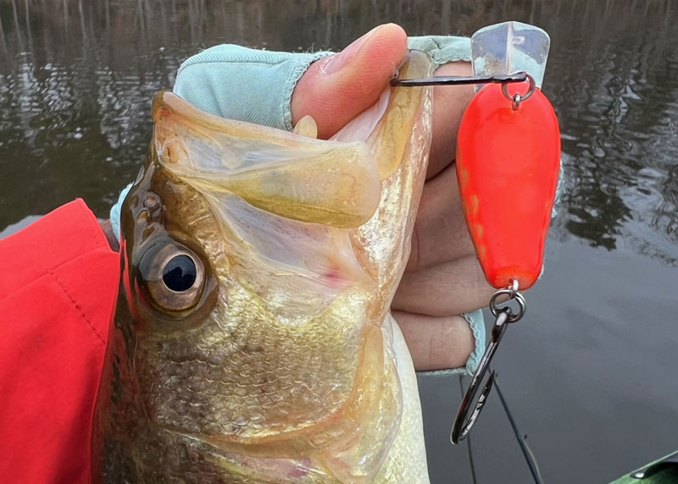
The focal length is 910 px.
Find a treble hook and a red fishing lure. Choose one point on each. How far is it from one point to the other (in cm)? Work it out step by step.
Treble hook: at (484, 364), depth ≈ 27.2 cm
Red fishing lure: at (508, 180), depth ≈ 25.5 cm
Offset in the image plane ≈ 5.4 cm
Depth offset = 27.2 - 25.5 = 1.7 cm
Distance = √(offset in the image plane² + depth offset²) = √(5.4² + 1.7²) = 5.7 cm
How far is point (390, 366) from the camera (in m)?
0.26
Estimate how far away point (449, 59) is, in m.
0.30
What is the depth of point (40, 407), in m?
0.31
